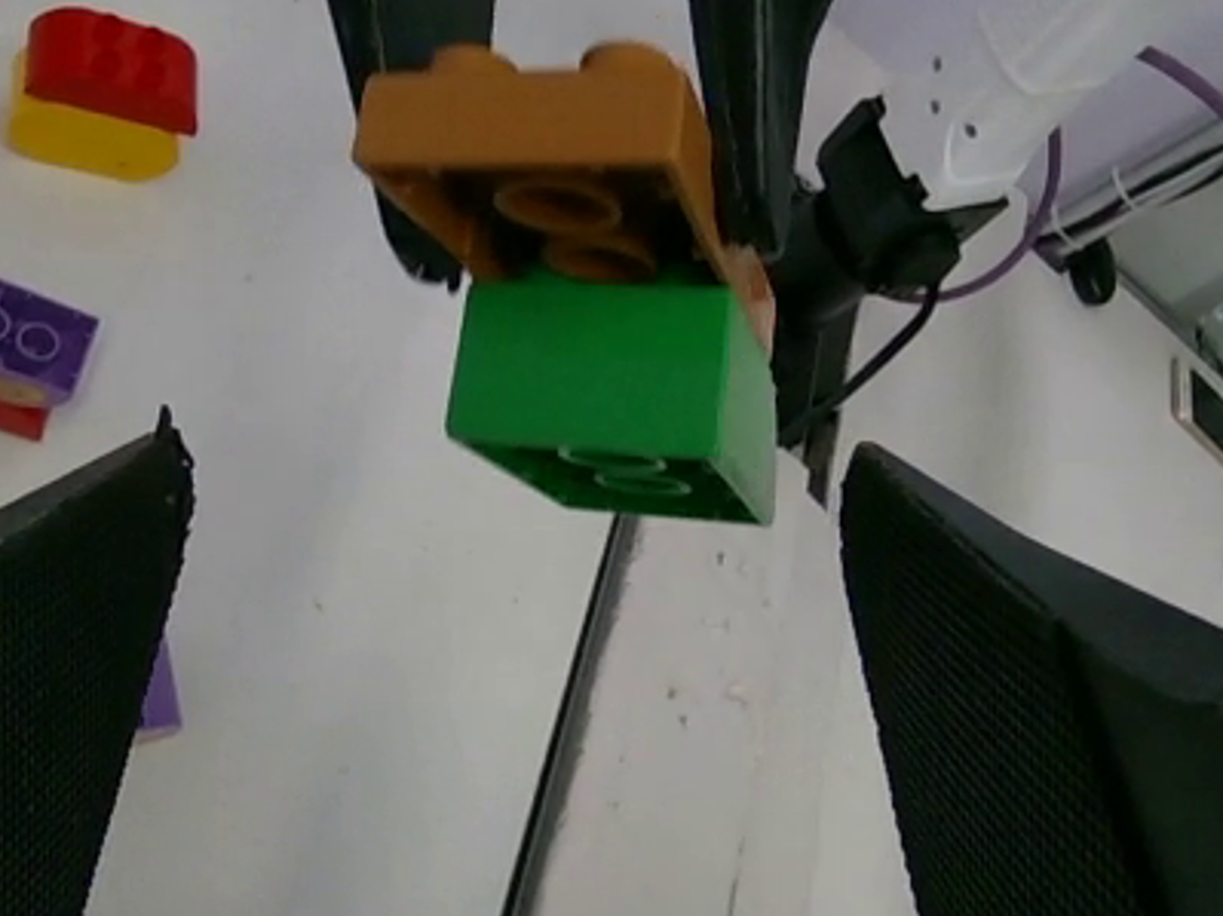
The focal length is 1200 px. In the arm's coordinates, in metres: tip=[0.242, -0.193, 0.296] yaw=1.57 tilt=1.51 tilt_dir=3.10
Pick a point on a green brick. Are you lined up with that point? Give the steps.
Green brick: at (623, 399)
Spot straight below the gripper: (506, 459)
Error right in the picture ≈ -0.001 m
Error up in the picture ≈ -0.004 m
Picture right, in the arm's axes = (cos(yaw), sin(yaw)) = (cos(1.57), sin(1.57)) = (0.001, 1.000)
Picture up, in the arm's axes = (-sin(yaw), cos(yaw)) = (-1.000, 0.001)
Move = error right × picture right + error up × picture up = -0.001 × (0.001, 1.000) + (-0.004) × (-1.000, 0.001) = (0.004, -0.001) m
Goal = tip + move = (0.242, -0.193) + (0.004, -0.001) = (0.246, -0.194) m
Length of the move = √(0.004² + (-0.001)²) = 0.004 m
Lined up (within 0.02 m)? 0.004 < 0.02, so yes
